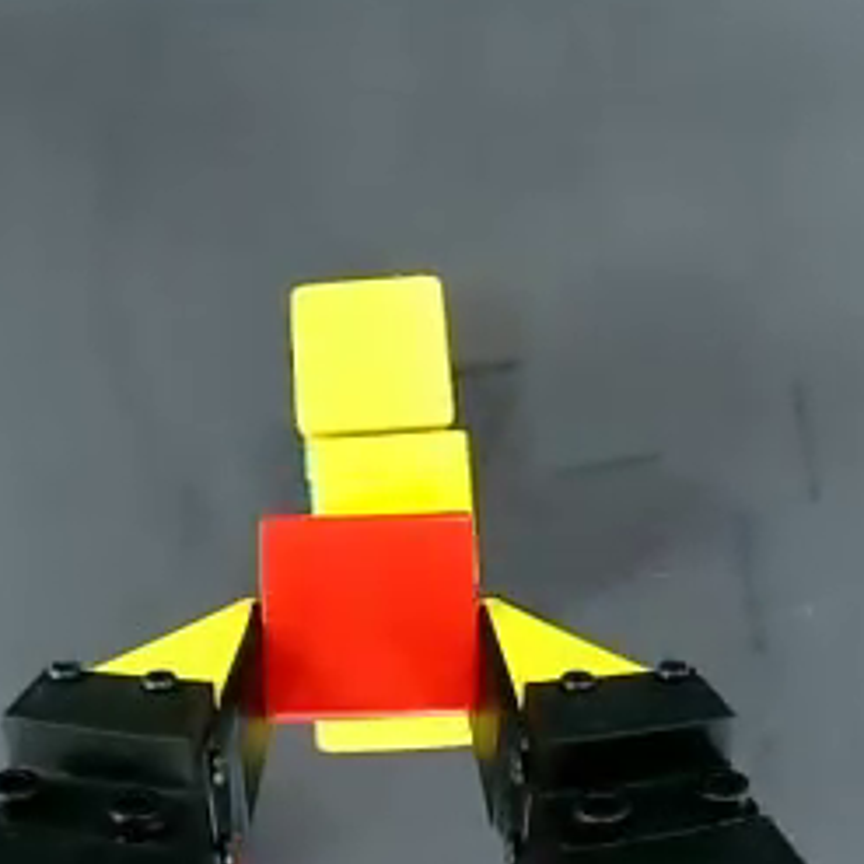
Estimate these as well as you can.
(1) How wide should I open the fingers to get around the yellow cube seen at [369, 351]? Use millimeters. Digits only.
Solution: 30
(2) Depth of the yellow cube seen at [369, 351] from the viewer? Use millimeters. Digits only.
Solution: 142
